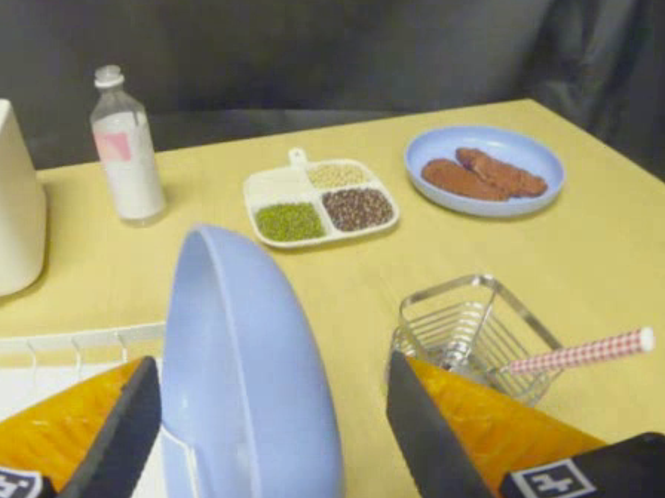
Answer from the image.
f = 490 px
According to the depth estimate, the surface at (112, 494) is 92mm from the camera.
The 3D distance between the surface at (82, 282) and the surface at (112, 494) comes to 410mm.
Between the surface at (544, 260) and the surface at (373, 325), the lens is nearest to the surface at (373, 325).
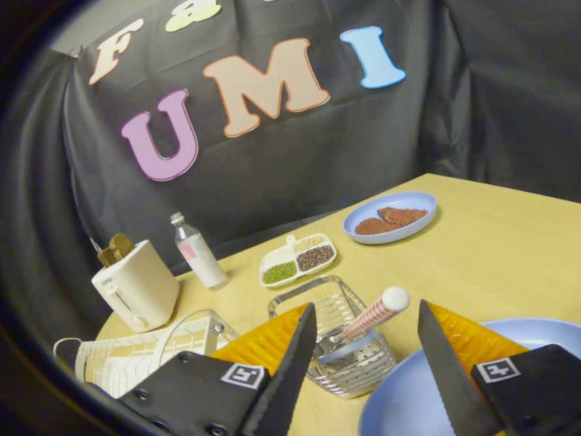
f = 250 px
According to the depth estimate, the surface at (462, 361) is 67mm from the camera.
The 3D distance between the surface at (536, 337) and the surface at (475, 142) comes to 914mm.
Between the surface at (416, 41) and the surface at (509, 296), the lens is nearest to the surface at (509, 296).
